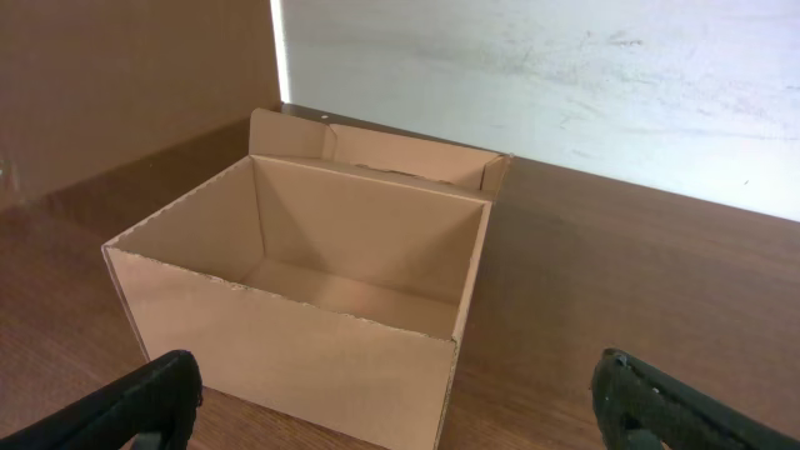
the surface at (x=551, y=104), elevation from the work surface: 0.08 m
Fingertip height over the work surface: 0.16 m
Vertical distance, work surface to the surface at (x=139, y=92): 0.08 m
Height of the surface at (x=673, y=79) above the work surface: 0.14 m
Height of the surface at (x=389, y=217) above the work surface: 0.07 m
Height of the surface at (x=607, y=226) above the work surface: 0.00 m
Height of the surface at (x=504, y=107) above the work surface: 0.07 m
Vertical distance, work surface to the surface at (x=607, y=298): 0.00 m
